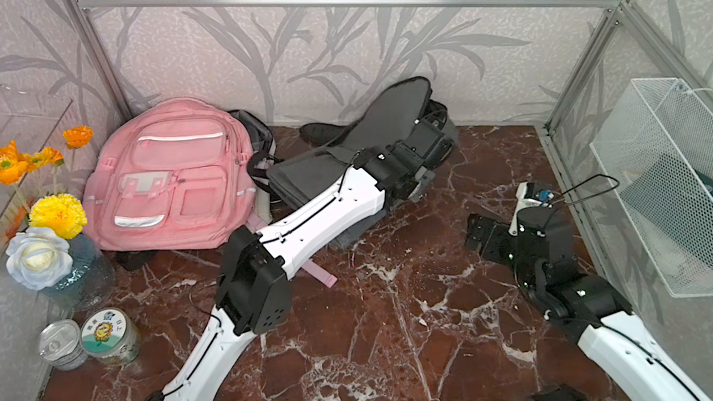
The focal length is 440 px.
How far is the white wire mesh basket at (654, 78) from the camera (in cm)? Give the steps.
True size ≈ 9.4 cm
Edge pixels: (628, 78), (680, 78)
Size in pixels = 680 − 628 = 52 px
Depth = focal length × true size / size in pixels = 440 × 9.4 / 52 = 79.5 cm
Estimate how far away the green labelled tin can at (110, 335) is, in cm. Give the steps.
True size ≈ 9.9 cm
Edge pixels: (110, 306), (110, 364)
Size in pixels = 364 − 306 = 58 px
Depth = focal length × true size / size in pixels = 440 × 9.9 / 58 = 75.1 cm
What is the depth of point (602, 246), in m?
1.049
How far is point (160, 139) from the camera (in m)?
1.106
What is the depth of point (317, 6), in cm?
100.7
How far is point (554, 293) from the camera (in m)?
0.561
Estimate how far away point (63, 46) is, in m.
0.965
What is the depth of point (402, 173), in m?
0.616
